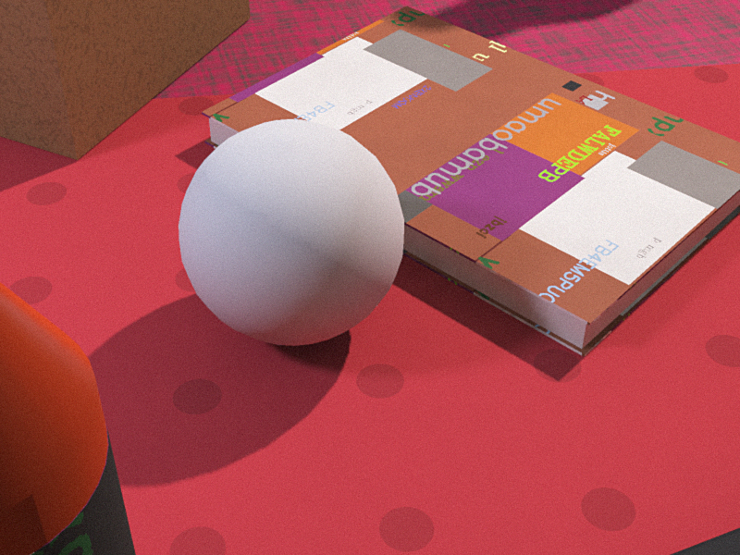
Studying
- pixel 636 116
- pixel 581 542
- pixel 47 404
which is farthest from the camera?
pixel 636 116

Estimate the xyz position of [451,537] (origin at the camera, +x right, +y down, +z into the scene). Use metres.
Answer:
(0.021, 0.067, 0.284)

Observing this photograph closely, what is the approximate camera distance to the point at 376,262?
1.008ft

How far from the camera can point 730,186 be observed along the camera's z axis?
0.379m

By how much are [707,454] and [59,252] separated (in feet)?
0.714

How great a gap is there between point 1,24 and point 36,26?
1.7cm

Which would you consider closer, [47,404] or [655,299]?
[47,404]

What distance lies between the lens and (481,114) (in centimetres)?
41.4

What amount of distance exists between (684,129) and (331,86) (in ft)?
0.441

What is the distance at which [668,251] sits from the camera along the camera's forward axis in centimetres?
35.2

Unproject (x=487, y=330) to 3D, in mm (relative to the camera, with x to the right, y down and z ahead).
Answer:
(37, 17, 344)

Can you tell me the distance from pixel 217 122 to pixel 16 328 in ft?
0.790

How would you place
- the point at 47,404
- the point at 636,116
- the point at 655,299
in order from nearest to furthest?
the point at 47,404 → the point at 655,299 → the point at 636,116

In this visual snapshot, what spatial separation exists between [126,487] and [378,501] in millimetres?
68

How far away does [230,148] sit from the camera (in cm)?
30.9

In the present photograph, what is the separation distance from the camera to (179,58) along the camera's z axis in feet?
1.502

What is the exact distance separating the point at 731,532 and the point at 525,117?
189 millimetres

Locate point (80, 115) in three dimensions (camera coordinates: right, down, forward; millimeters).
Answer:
(-107, -60, 408)

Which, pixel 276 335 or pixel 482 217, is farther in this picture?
pixel 482 217

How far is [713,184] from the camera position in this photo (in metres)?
0.380

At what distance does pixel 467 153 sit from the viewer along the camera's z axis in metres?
0.394

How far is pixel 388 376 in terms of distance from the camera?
1.078 ft

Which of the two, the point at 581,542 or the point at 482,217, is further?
the point at 482,217
